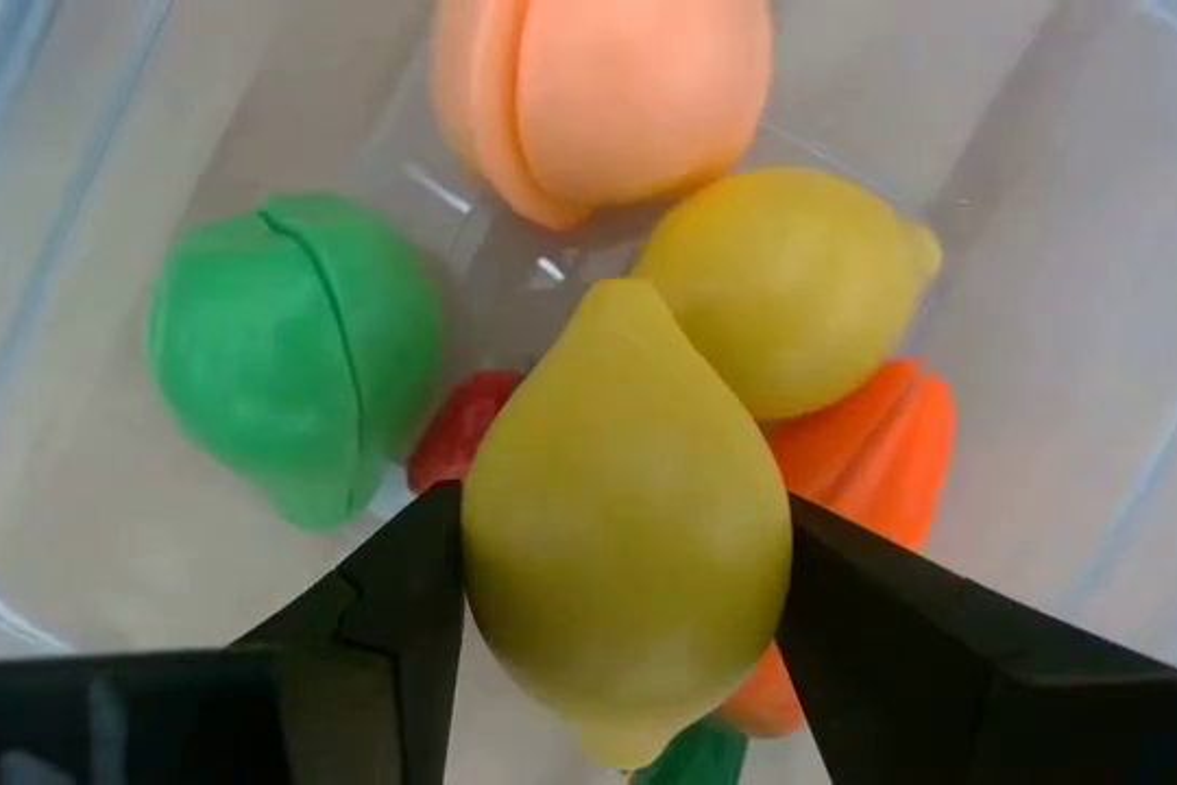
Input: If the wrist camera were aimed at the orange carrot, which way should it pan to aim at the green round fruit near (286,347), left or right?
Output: left
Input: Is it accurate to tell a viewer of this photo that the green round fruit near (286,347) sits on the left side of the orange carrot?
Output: yes
